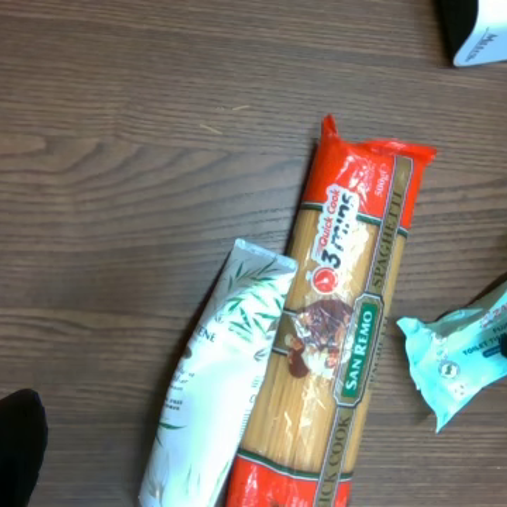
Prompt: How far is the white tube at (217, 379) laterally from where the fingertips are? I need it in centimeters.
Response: Left by 4.0cm

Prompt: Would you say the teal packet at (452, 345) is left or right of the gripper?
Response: Right

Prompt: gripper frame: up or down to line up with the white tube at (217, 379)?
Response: Down

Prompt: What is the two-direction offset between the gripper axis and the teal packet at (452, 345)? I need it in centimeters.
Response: Right by 12.1cm, then down by 12.6cm

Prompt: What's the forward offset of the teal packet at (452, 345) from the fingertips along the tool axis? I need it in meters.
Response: 0.190m

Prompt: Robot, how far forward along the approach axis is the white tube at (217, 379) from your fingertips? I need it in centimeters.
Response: 15.9cm

